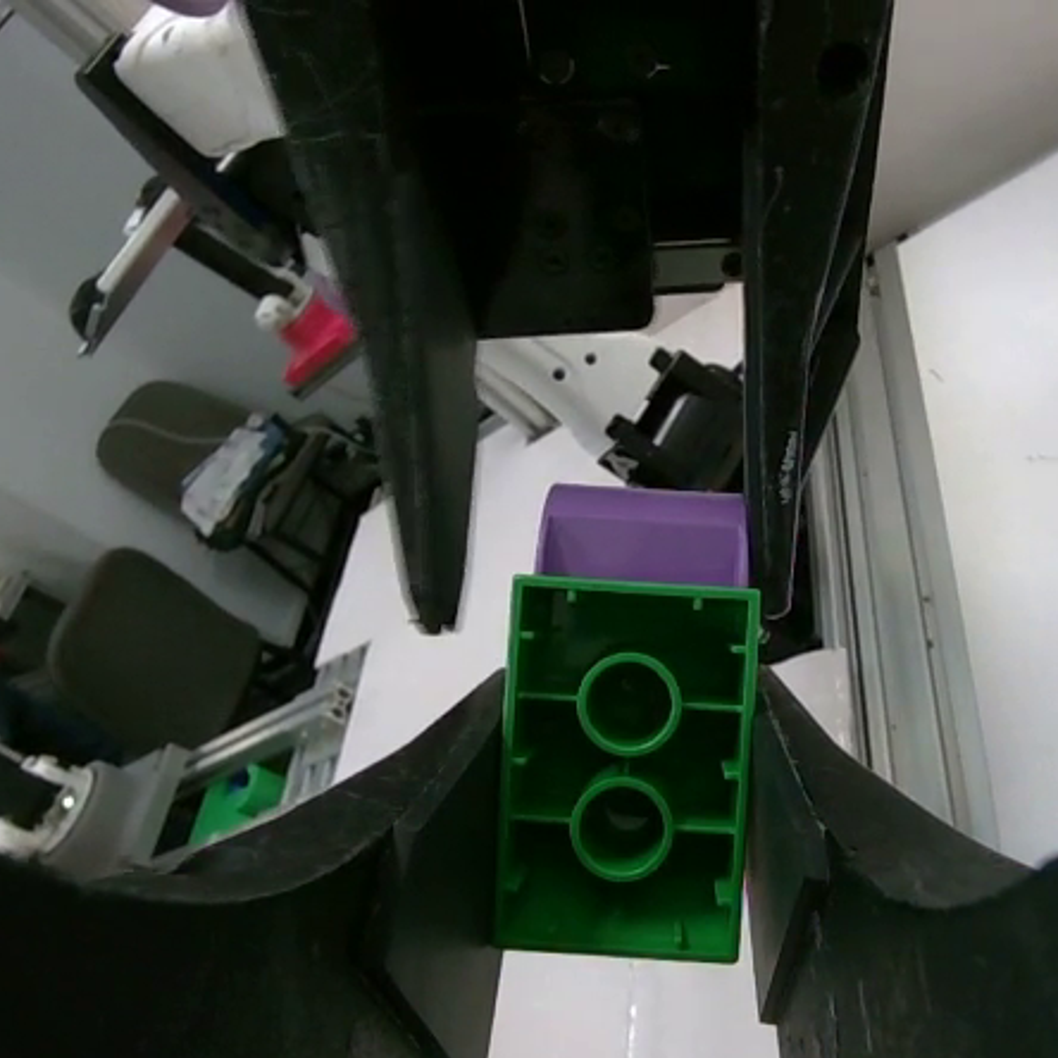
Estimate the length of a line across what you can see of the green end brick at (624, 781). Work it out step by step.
Actual size ≈ 4.9 cm
Edge pixels: (613, 955), (637, 584)
Size in the image = √((637 − 613)² + (955 − 584)²) = 372 px
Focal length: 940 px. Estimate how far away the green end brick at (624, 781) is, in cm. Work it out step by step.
Depth = focal length × actual size / size in the image = 940 × 4.9 / 372 = 12.4 cm
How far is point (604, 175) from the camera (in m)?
0.175
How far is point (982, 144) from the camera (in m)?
0.707
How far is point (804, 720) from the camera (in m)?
0.114
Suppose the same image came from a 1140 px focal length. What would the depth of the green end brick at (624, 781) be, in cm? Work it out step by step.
Depth = focal length × actual size / size in the image = 1140 × 4.9 / 372 = 15.0 cm
